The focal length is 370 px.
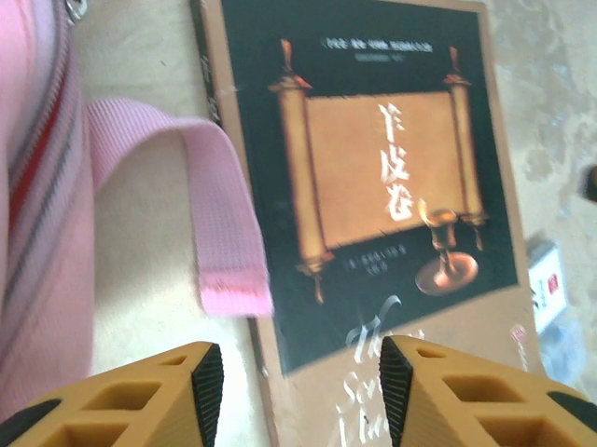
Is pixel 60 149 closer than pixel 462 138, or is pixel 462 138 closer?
pixel 60 149

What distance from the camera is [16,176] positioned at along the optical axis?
80 millimetres

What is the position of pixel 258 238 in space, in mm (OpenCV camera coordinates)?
(-12, 6, 125)

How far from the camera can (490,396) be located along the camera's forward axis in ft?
0.227

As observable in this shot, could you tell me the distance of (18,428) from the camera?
0.186 feet

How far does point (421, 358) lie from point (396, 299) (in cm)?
8.8

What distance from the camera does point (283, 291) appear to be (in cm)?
13.4

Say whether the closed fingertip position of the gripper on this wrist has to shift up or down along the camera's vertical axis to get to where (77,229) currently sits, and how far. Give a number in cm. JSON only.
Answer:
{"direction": "up", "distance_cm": 3.2}

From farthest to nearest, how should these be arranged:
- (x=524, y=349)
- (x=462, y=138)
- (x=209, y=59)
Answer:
1. (x=524, y=349)
2. (x=462, y=138)
3. (x=209, y=59)

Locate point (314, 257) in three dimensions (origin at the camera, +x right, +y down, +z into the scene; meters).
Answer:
(0.008, 0.014, 0.140)

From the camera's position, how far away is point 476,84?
17.7cm

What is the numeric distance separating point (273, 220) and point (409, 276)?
0.240ft

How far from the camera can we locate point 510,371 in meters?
0.070

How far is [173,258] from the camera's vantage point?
0.418 feet

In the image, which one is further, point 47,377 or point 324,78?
point 324,78

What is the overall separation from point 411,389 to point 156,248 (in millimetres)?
92

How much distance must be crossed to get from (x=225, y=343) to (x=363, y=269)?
0.062 m

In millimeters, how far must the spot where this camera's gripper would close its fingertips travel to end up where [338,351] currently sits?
60

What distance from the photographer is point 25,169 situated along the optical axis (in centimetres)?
8.3

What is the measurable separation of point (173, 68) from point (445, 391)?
12.3 centimetres

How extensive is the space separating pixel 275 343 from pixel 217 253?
4.0 centimetres

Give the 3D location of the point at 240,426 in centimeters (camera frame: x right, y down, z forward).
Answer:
(-2.2, 8.2, 14.3)

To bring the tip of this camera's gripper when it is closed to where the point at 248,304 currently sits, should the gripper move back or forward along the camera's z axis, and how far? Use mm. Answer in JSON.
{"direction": "forward", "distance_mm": 32}

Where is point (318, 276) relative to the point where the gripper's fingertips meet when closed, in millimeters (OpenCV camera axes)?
(8, -13, 47)

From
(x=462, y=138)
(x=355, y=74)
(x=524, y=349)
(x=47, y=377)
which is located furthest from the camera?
(x=524, y=349)

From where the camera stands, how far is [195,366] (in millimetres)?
75
